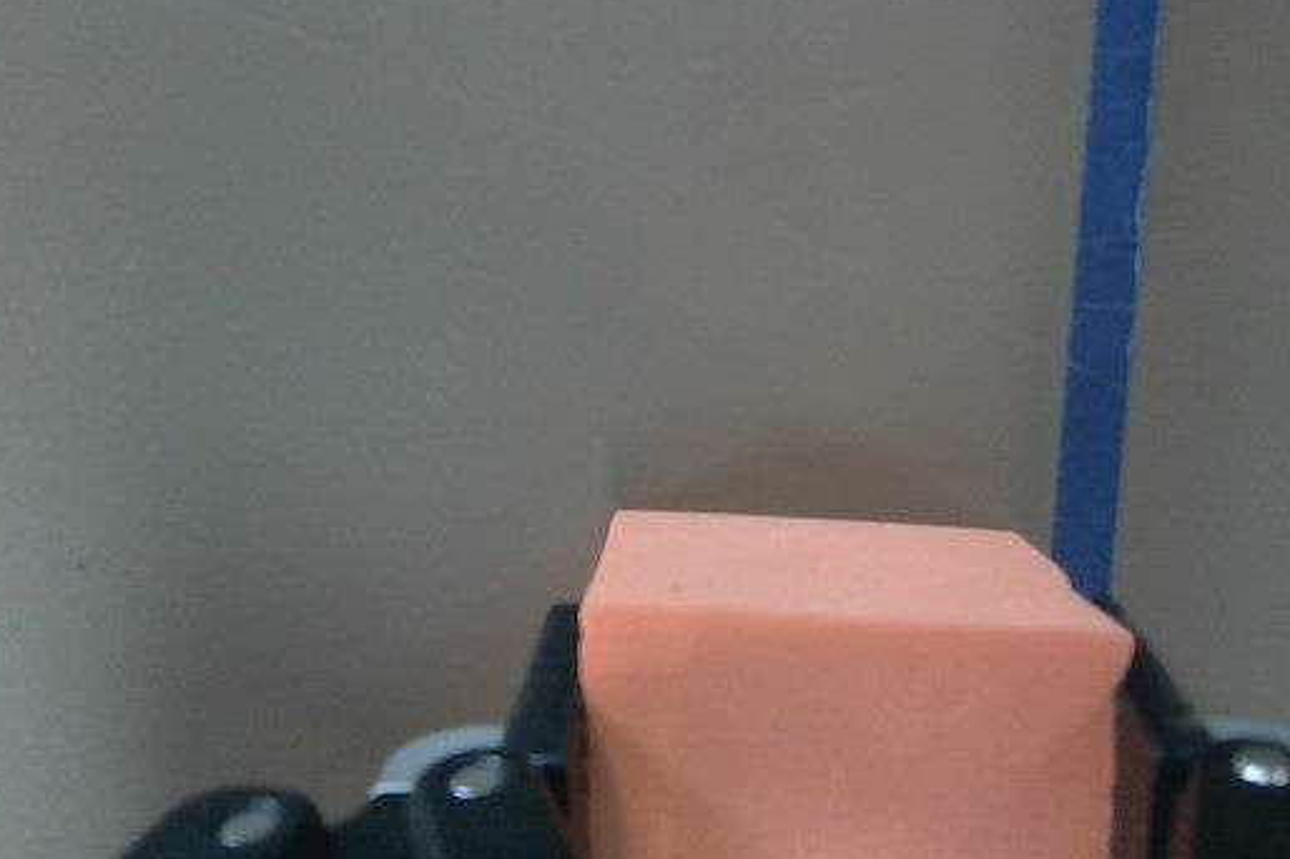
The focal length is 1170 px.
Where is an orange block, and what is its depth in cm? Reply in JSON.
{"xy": [854, 714], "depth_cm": 12.7}
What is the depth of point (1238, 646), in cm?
18.5
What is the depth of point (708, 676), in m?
0.127
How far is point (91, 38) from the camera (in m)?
0.177
